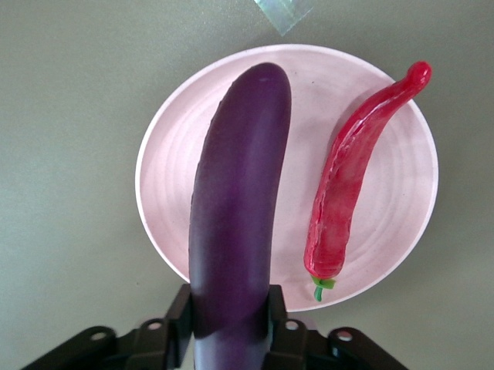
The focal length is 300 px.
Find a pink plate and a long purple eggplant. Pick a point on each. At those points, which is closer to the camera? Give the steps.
Pink plate: at (174, 177), depth ~ 21.0 cm
Long purple eggplant: at (239, 192), depth ~ 12.4 cm
Depths: 12.4 < 21.0
Closer: long purple eggplant
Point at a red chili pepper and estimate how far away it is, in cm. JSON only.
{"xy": [346, 192], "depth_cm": 19.4}
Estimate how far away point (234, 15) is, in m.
0.173
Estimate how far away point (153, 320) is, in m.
0.119
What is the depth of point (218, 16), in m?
0.173
